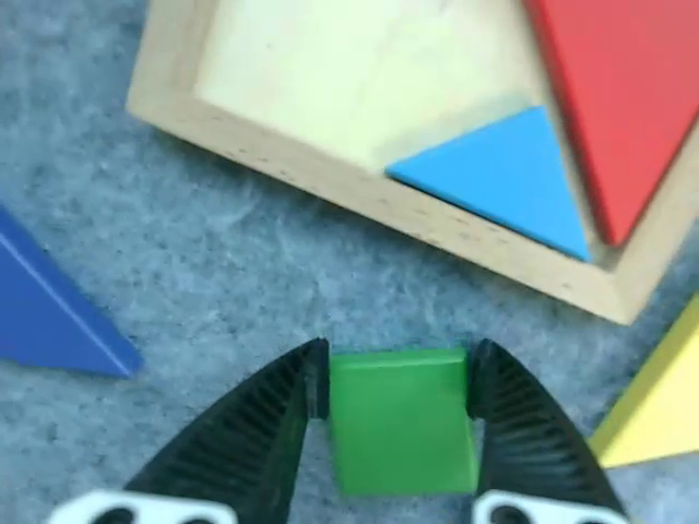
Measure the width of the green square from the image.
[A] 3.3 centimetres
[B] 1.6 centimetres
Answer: A
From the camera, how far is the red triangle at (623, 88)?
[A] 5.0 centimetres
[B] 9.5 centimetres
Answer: B
